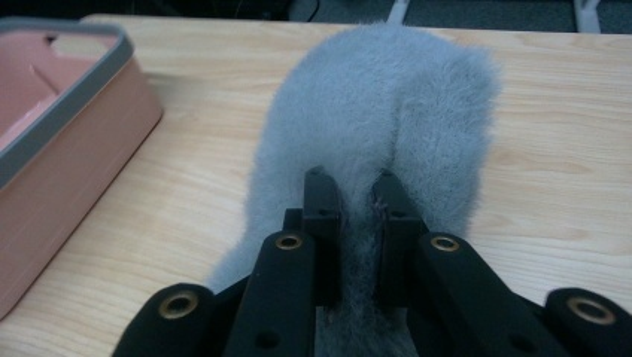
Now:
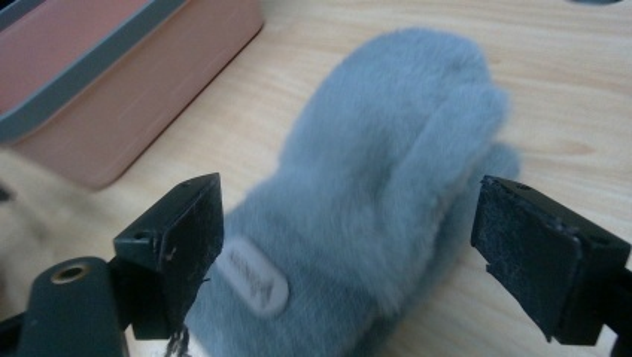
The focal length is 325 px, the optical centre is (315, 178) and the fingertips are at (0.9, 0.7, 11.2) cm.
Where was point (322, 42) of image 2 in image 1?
[225, 128]
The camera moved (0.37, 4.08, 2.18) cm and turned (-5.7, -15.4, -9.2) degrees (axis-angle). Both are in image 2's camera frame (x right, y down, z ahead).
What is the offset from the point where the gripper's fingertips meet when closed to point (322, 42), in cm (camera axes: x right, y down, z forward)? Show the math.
Same point in image 1: (225, 128)
Lens distortion: small
With the camera's turn undone = (225, 128) rotated by (5.7, 15.4, 9.2) degrees = (325, 90)
Disparity in y = 90 − 42 = 48 px
Pixels from centre = 90 − 178 = -88 px
Depth = (focal length × move down − pixels from centre × move ahead) / disparity = (325 × 4.08 − (-88) × 2.18) / 48 = (1326 − (-191.84)) / 48 = 1517.84 / 48 = 31.6 cm
Right of the camera = (x − centre x) × depth / focal length = (322 − 315) × 31.6 / 325 = 0.7 cm
Down from the camera = (y − centre y) × depth / focal length = (42 − 178) × 31.6 / 325 = -13.2 cm
Offset = (right, down, depth) − fingertips = (0.7, -13.2, 31.6) − (0.9, 0.7, 11.2) = (-0.2, -13.9, 20.4) cm
Between the fingers? no
